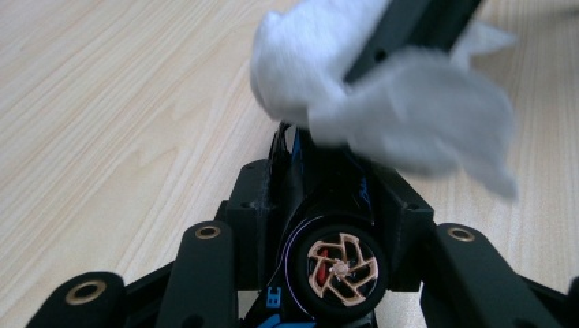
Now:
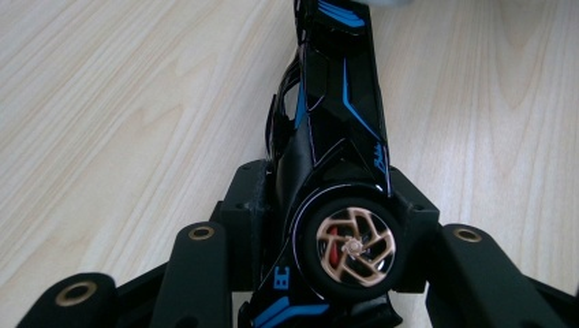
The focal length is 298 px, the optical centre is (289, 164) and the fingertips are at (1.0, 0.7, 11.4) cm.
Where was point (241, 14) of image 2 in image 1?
[235, 62]
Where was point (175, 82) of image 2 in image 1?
[171, 126]
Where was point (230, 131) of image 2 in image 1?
[222, 174]
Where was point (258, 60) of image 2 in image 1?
[250, 106]
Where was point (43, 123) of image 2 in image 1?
[42, 165]
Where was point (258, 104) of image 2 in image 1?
[250, 147]
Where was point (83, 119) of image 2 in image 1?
[82, 161]
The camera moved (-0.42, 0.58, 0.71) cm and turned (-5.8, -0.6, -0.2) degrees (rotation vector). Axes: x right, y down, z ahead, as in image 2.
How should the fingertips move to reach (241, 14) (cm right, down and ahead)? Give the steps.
Match in image 1: (235, 62)
Lens distortion: small
Without the rotation = (235, 62) rotated by (5.8, 0.6, 0.2) degrees = (236, 27)
Parallax in y = 27 - 14 = 13 px
Pixels from centre = 27 - 164 = -137 px
Depth = (focal length * move down - pixels from centre * move ahead) / parallax = (298 * 0.58 - (-137) * 0.71) / 13 = (172.84 - (-97.27)) / 13 = 270.11 / 13 = 20.8 cm
Right of the camera = (x - centre x) * depth / focal length = (241 - 289) * 20.8 / 298 = -3.4 cm
Down from the camera = (y - centre y) * depth / focal length = (14 - 164) * 20.8 / 298 = -10.5 cm
Offset = (right, down, depth) - fingertips = (-3.4, -10.5, 20.8) - (1.0, 0.7, 11.4) = (-4.4, -11.2, 9.4) cm
Is that point where the fingertips would close? no
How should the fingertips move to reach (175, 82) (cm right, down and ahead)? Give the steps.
Match in image 1: (171, 126)
Lens distortion: small
Without the rotation = (171, 126) rotated by (5.8, 0.6, 0.2) degrees = (173, 95)
Parallax in y = 95 - 82 = 13 px
Pixels from centre = 95 - 164 = -69 px
Depth = (focal length * move down - pixels from centre * move ahead) / parallax = (298 * 0.58 - (-69) * 0.71) / 13 = (172.84 - (-48.99)) / 13 = 221.83 / 13 = 17.1 cm
Right of the camera = (x - centre x) * depth / focal length = (175 - 289) * 17.1 / 298 = -6.5 cm
Down from the camera = (y - centre y) * depth / focal length = (82 - 164) * 17.1 / 298 = -4.7 cm
Offset = (right, down, depth) - fingertips = (-6.5, -4.7, 17.1) - (1.0, 0.7, 11.4) = (-7.5, -5.4, 5.7) cm
Is that point where the fingertips would close? no
